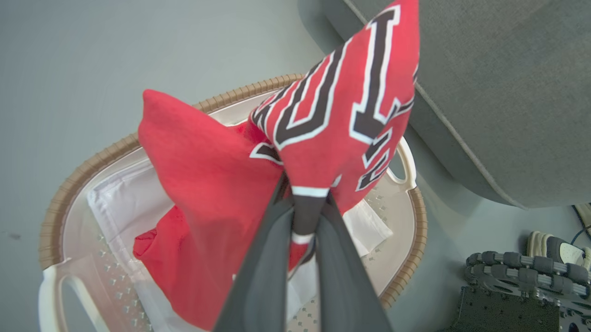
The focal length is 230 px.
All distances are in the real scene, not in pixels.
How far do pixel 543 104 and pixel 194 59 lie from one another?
47.4 cm

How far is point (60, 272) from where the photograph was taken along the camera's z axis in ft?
0.442

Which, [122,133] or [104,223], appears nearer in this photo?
[104,223]

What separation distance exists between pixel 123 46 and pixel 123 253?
0.315m

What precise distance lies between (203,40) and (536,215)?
0.835 metres

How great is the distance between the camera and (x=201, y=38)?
0.379 meters

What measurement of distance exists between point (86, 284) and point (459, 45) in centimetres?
43.6

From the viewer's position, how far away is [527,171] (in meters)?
0.287

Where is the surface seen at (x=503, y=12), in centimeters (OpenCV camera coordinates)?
(22.1, -15.6, 22.6)

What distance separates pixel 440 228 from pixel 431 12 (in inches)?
14.42

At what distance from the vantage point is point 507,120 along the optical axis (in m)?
0.274

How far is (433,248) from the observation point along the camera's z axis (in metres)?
0.407

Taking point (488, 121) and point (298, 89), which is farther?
point (488, 121)

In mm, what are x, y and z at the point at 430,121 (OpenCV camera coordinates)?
(220, -61, 366)

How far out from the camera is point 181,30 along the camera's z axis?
1.221ft

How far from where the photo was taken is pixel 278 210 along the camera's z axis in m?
0.076

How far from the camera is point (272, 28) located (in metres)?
0.433

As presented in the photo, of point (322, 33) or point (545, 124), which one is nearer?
point (545, 124)

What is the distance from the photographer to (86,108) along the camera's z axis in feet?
0.971

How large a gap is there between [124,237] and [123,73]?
0.850 feet

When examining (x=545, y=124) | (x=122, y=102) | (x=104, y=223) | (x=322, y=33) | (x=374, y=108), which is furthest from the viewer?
(x=322, y=33)

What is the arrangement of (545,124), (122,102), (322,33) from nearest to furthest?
(545,124) < (122,102) < (322,33)

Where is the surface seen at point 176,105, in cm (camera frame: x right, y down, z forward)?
(-6.7, -3.0, 12.6)
